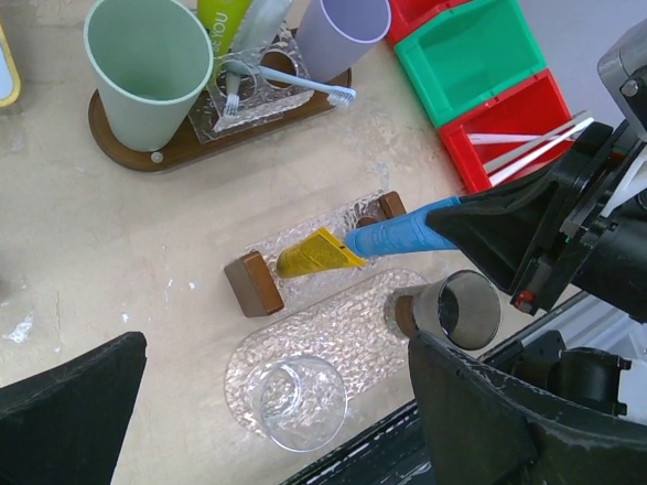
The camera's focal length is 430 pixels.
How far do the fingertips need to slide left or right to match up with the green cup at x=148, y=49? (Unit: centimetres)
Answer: 11.7 centimetres left, more or less.
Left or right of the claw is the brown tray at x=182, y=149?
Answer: Left!
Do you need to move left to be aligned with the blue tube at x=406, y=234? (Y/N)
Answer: N.
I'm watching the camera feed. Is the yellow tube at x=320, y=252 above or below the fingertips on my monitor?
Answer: The yellow tube at x=320, y=252 appears above the fingertips in the picture.
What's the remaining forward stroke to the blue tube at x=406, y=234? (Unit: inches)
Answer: Around 6.5 inches forward.
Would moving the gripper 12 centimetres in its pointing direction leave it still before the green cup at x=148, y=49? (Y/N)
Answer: Y.
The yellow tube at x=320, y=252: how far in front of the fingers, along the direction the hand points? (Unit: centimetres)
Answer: It's 16.6 centimetres.
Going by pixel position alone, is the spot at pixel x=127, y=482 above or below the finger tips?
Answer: The spot at pixel x=127, y=482 appears below the finger tips in the image.
